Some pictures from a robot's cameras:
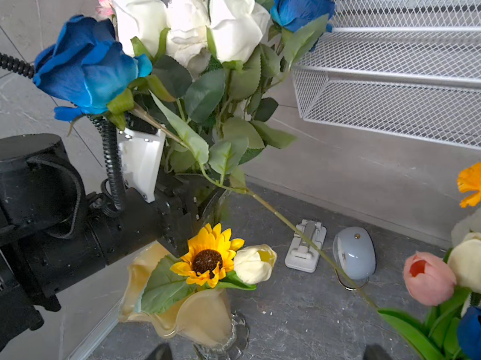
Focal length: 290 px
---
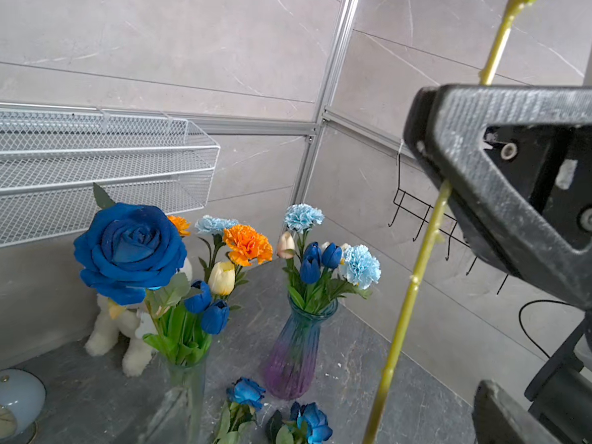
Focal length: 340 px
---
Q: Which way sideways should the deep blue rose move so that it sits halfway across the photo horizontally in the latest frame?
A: Right
